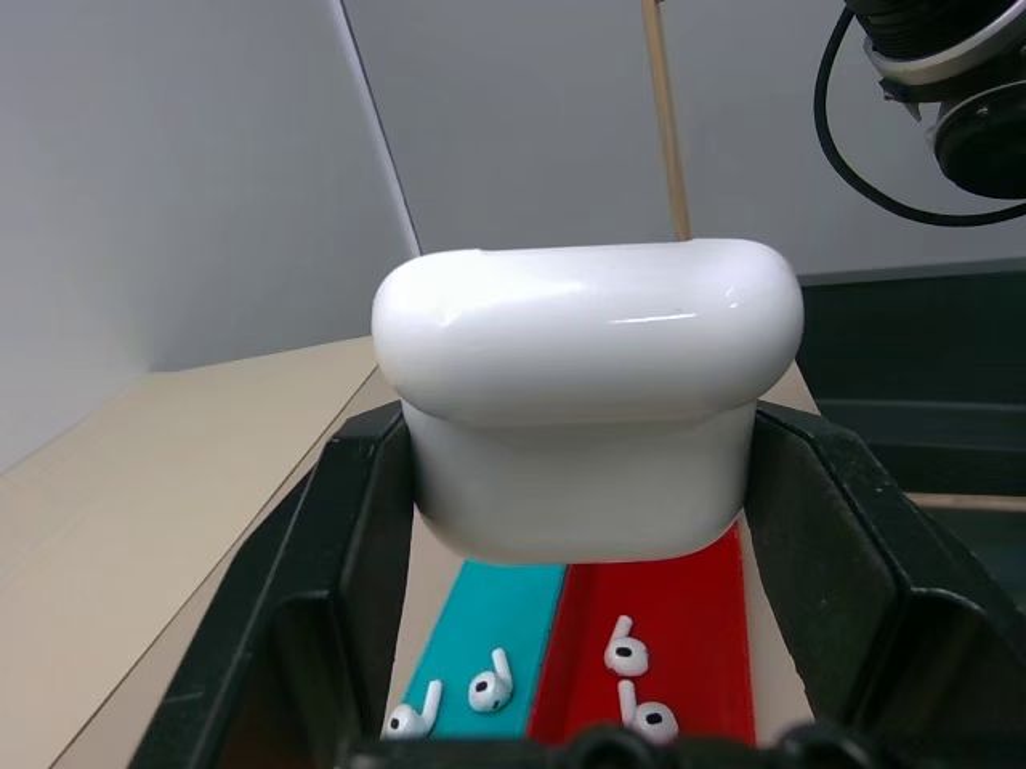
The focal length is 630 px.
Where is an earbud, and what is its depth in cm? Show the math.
Position in the image: (489, 689)
Endpoints: (472, 680), (512, 680)
Span in the image = 512 - 472 = 40 px
Physical span ≈ 1.6 cm
Depth = focal length * physical span / span in the image = 630 * 1.6 / 40 = 25.2 cm
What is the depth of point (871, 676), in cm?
6.3
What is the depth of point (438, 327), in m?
0.071
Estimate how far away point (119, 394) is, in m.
0.796
